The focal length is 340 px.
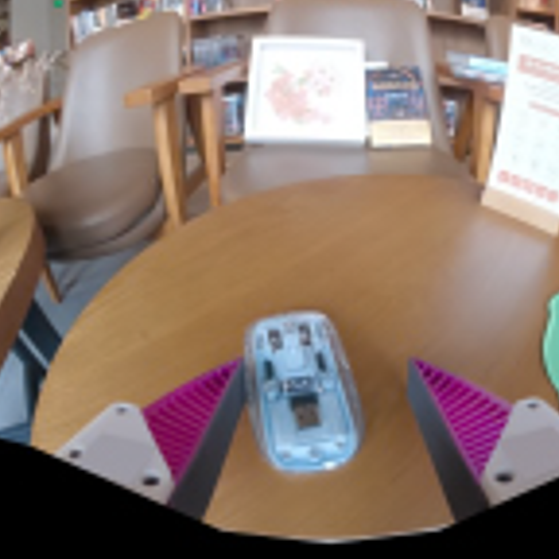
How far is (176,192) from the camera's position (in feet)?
2.399

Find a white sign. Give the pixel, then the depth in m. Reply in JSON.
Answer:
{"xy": [541, 126], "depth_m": 0.251}

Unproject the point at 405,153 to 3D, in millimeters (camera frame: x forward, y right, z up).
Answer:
(693, 282, 283)

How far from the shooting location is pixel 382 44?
0.710m

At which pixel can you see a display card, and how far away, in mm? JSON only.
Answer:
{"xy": [304, 87], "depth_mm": 744}

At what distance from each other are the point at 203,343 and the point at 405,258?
7.31 inches

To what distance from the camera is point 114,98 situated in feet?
2.739

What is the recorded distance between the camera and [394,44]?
2.310 feet

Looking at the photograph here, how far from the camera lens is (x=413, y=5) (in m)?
0.653

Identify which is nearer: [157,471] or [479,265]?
[157,471]

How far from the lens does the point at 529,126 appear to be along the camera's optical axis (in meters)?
0.262

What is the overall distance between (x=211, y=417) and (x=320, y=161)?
651 millimetres

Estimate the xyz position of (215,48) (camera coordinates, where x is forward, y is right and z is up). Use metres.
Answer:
(1.452, -0.382, 1.173)

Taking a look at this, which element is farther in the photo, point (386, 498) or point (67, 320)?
point (67, 320)

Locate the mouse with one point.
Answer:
[304, 390]

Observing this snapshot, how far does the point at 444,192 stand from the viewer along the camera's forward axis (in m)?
0.370

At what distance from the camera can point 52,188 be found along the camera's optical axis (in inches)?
28.66

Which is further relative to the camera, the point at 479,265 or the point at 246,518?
the point at 479,265

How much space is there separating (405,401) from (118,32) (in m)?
1.178

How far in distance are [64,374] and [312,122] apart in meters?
0.749
